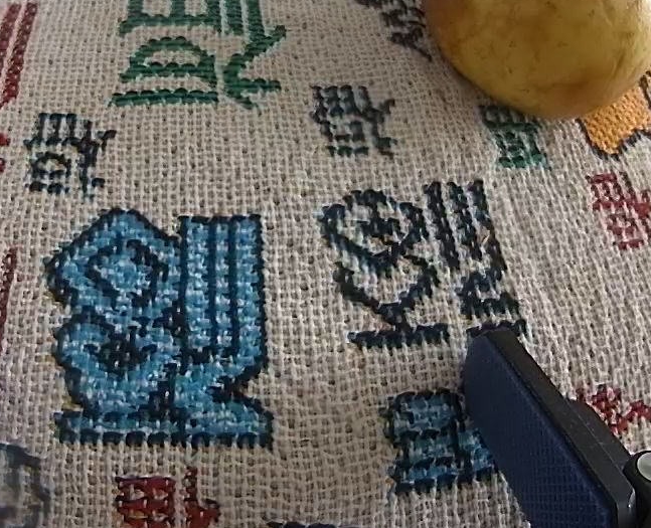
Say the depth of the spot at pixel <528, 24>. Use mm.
127 millimetres
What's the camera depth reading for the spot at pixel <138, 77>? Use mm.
148 millimetres
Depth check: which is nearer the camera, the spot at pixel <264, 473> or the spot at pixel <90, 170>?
the spot at pixel <264, 473>
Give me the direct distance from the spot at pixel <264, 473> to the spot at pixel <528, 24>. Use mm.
108 millimetres
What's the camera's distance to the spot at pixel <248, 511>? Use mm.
106 millimetres
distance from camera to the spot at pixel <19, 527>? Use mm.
96 millimetres
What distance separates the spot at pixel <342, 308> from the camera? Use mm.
128 millimetres
